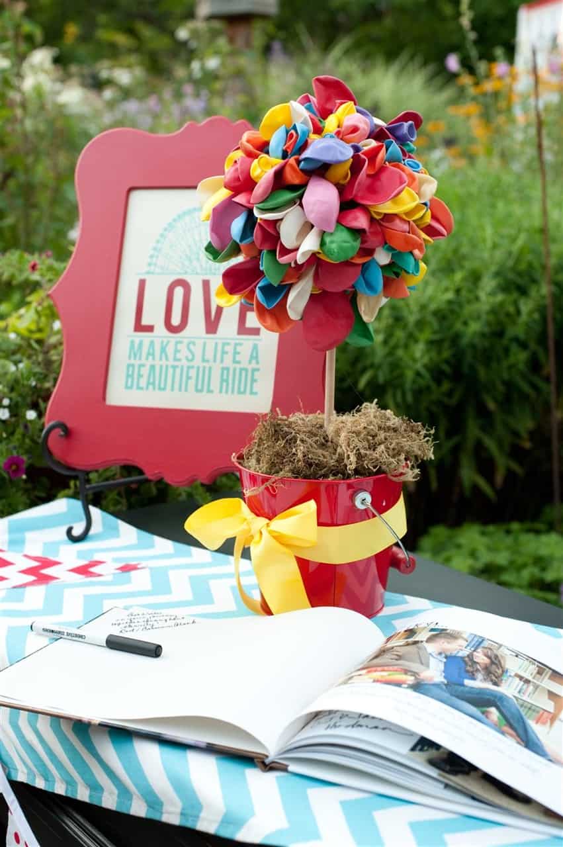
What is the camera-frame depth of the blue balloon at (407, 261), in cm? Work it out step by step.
Edge pixels: (392, 251), (417, 274)
True size across the view ~ 3.7 cm
Size in the image = sqrt((417 - 392)**2 + (274 - 251)**2) = 34 px
Focal length ~ 820 px
Distance from the camera = focal length * true size / size in the image = 820 * 3.7 / 34 = 89.2 cm
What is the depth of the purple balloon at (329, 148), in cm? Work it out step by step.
Edge pixels: (307, 146), (353, 154)
True size across the view ~ 4.6 cm
Size in the image = sqrt((353 - 307)**2 + (154 - 146)**2) = 47 px
Distance from the camera = focal length * true size / size in the image = 820 * 4.6 / 47 = 80.3 cm
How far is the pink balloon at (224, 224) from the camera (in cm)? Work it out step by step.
Edge pixels: (234, 201), (212, 244)
True size across the view ~ 5.3 cm
Size in the image = sqrt((234 - 212)**2 + (244 - 201)**2) = 48 px
Distance from the camera = focal length * true size / size in the image = 820 * 5.3 / 48 = 90.5 cm
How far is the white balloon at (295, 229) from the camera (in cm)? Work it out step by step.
Edge pixels: (304, 213), (282, 244)
True size across the view ~ 3.9 cm
Size in the image = sqrt((304 - 282)**2 + (244 - 213)**2) = 38 px
Distance from the camera = focal length * true size / size in the image = 820 * 3.9 / 38 = 84.2 cm
